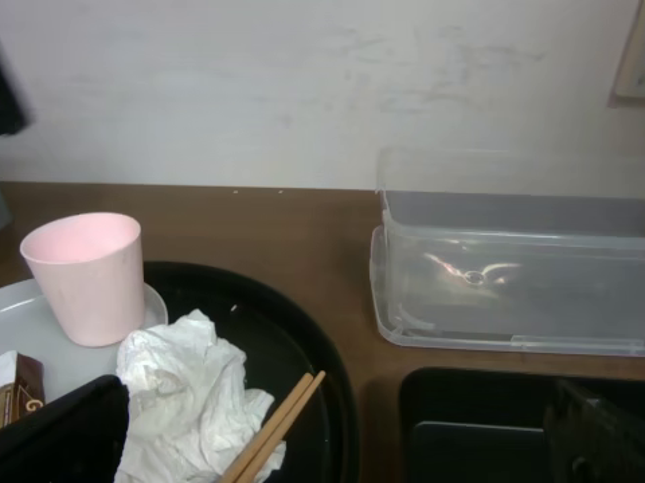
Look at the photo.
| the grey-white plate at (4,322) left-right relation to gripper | left |
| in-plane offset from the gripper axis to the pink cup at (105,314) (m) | left 0.167 / down 0.109 |
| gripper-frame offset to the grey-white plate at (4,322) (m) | left 0.270 / down 0.137 / forward 0.219 |
